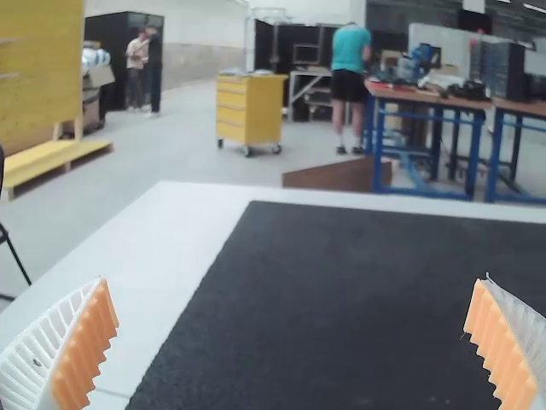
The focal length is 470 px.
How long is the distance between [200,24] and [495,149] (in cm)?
678.3

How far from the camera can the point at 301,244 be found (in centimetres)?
78.6

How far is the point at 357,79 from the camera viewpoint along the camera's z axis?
5343mm

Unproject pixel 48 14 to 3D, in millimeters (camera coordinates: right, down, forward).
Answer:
(-2653, -2138, 3945)

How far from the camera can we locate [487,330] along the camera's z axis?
0.114 m

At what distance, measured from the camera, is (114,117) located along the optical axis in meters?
7.408

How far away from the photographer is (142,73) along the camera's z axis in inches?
268.56

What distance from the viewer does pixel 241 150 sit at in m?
5.181

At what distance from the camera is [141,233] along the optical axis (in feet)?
2.684

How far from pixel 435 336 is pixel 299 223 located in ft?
1.351

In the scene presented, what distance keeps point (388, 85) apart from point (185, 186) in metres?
2.420

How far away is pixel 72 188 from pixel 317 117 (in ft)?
16.858

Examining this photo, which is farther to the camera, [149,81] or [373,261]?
[149,81]

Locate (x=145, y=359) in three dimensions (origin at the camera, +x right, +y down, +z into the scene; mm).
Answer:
(-164, 160, 474)

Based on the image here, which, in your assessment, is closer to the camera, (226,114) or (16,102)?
(16,102)

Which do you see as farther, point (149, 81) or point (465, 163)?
point (149, 81)

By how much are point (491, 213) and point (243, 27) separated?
8322 mm

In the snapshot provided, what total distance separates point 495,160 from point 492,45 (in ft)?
2.864

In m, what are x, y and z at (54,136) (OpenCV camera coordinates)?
(-2.881, -0.926, 4.898)

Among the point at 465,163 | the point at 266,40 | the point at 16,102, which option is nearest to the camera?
the point at 16,102

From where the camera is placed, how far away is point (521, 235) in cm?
87.0

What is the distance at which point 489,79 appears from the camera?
10.263 ft

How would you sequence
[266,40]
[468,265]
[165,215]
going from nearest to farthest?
[468,265], [165,215], [266,40]
